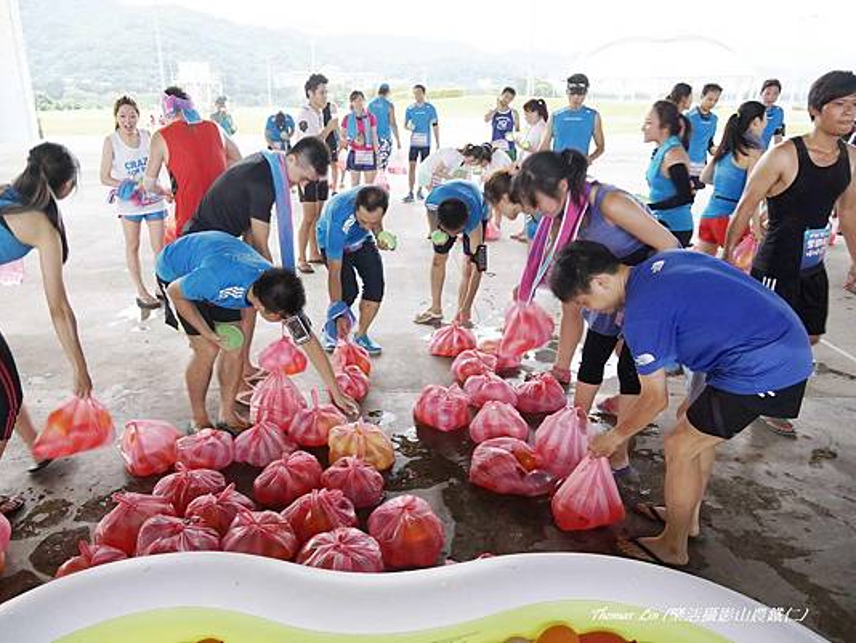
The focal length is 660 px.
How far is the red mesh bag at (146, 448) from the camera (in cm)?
298.8
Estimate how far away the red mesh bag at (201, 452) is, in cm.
297.7
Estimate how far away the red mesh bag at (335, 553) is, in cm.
215.4
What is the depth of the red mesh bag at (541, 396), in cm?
356.1
